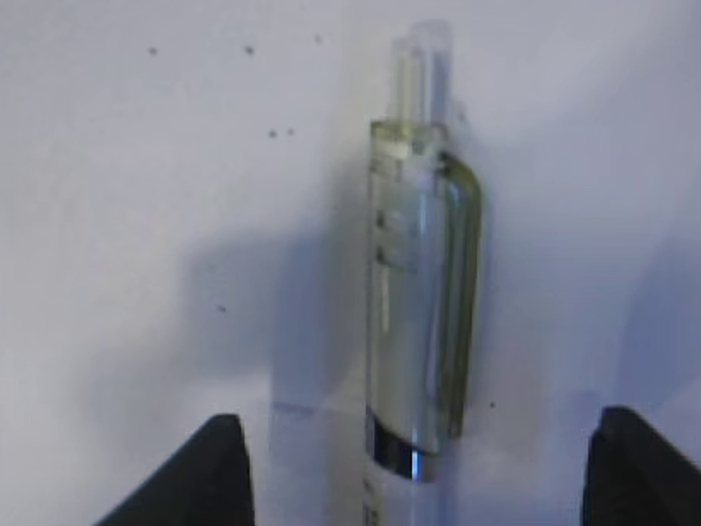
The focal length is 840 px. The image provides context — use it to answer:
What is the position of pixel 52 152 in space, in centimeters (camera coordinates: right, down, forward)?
(-4.3, -1.6, 12.8)

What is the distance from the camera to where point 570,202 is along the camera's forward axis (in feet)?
0.397

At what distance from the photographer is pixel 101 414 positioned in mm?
139

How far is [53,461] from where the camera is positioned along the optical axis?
143 mm

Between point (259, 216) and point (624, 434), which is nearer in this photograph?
point (624, 434)

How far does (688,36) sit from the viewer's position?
11.3 cm

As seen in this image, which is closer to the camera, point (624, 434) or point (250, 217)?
point (624, 434)

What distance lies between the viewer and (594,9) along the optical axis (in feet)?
0.372

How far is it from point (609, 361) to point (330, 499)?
0.050m

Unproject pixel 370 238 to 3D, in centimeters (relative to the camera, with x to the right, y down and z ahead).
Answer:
(0.3, -0.4, 11.9)

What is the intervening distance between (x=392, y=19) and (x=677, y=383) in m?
0.070

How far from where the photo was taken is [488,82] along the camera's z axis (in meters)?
0.118

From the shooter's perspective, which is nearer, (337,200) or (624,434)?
(624,434)

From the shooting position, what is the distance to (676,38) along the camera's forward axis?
11.3 centimetres

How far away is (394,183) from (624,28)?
3.9 cm

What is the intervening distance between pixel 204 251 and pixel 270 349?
0.018 metres

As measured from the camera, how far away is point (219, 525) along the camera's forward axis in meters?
0.103

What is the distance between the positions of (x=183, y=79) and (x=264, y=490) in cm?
6.6

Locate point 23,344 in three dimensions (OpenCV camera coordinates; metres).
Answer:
(-0.051, 0.013, 0.137)

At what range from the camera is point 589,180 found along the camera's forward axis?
12.0 cm
